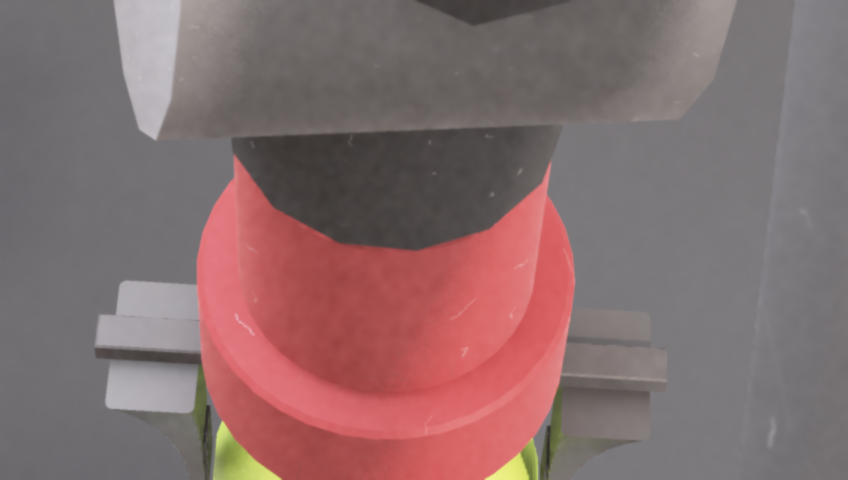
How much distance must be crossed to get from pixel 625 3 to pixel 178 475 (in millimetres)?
725

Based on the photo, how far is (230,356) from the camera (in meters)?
0.587

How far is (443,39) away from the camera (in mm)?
456

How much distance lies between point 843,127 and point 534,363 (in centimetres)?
28.9

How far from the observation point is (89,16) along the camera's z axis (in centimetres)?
107.1

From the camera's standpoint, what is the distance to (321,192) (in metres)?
0.518

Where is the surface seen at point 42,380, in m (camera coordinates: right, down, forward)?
(-0.163, 0.060, 1.177)

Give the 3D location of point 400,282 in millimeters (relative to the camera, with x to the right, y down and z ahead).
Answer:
(-5, 8, 542)

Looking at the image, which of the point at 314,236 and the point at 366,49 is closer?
the point at 366,49

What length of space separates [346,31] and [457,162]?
6.3cm

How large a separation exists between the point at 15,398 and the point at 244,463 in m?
0.536

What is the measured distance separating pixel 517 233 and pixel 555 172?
1.433ft

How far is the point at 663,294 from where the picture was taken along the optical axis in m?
0.982

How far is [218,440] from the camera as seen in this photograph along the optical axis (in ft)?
2.262

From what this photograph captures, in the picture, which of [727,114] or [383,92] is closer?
[383,92]

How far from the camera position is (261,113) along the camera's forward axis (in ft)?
1.527

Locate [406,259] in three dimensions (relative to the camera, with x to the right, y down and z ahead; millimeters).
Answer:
(-3, 4, 535)

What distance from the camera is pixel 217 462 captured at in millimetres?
685

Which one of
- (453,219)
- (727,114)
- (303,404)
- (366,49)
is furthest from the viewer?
(727,114)

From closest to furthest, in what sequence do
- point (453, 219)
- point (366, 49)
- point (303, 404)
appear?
1. point (366, 49)
2. point (453, 219)
3. point (303, 404)

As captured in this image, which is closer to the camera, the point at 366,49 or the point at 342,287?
the point at 366,49

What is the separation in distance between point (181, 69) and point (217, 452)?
9.92 inches

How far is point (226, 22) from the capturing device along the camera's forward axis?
444mm
